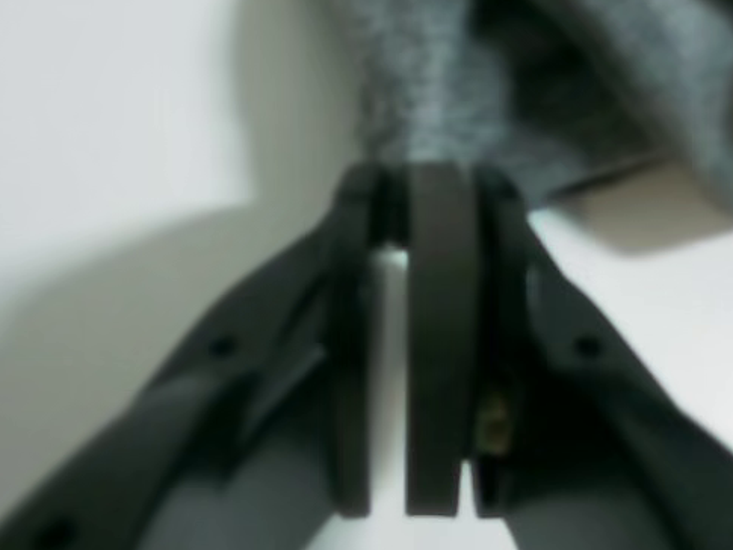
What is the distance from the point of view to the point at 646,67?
0.404ft

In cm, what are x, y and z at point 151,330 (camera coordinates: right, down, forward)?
(-3.3, 0.9, 13.0)

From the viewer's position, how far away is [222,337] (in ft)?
0.29

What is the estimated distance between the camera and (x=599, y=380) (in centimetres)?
7.8

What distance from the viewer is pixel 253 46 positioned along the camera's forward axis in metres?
0.14

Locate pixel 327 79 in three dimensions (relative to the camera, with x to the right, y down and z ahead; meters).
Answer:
(-0.006, -0.034, 0.142)

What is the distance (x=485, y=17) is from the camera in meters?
0.13

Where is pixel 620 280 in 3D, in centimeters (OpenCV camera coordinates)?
(4.5, 0.1, 14.2)

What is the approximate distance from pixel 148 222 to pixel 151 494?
75mm

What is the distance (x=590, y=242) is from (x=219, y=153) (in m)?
0.07

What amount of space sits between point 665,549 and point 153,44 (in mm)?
116

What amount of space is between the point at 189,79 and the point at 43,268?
0.128ft

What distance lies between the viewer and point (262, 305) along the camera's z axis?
91 millimetres

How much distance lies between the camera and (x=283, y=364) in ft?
0.28

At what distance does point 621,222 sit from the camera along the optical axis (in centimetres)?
14.4

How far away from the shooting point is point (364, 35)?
12.6 centimetres

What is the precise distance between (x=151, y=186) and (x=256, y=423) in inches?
2.68
